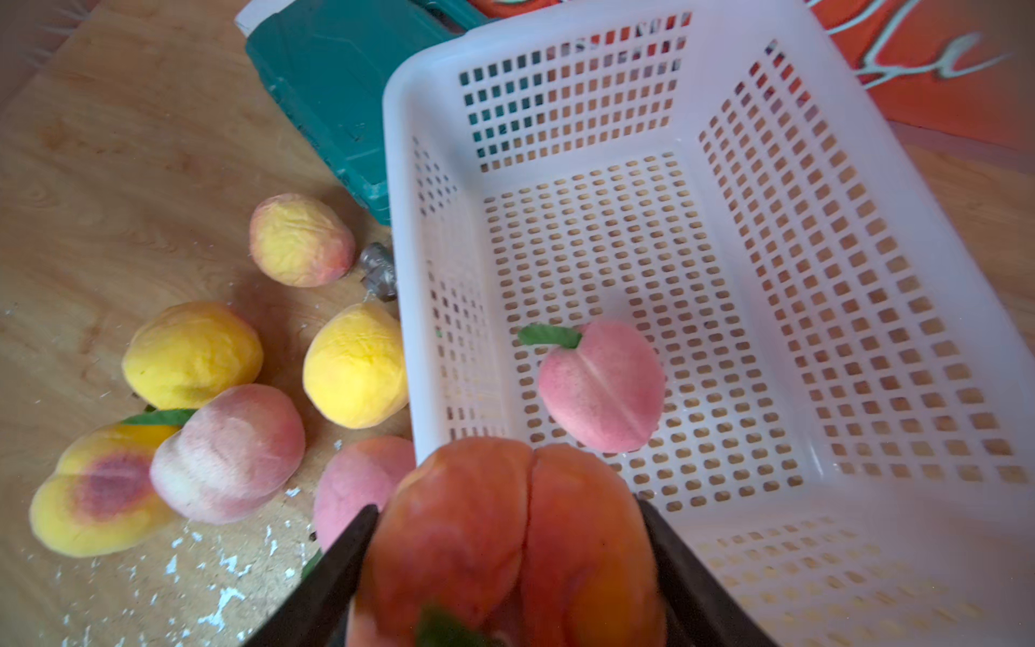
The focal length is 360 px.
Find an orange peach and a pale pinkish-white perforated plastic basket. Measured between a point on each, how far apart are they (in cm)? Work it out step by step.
Orange peach: pixel (476, 561), depth: about 6.6 cm
Pale pinkish-white perforated plastic basket: pixel (924, 391), depth: about 18.3 cm
Gap across the image: about 21.6 cm
Depth gap = 18.3 - 6.6 = 11.7 cm
Straight-line distance = sqrt(gap across the image^2 + depth gap^2) = sqrt(21.6^2 + 11.7^2) = 24.6 cm
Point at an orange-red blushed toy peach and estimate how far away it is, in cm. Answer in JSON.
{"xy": [503, 538], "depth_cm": 6.8}
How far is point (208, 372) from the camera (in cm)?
24.6
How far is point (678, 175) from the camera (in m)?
0.31
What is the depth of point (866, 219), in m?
0.20
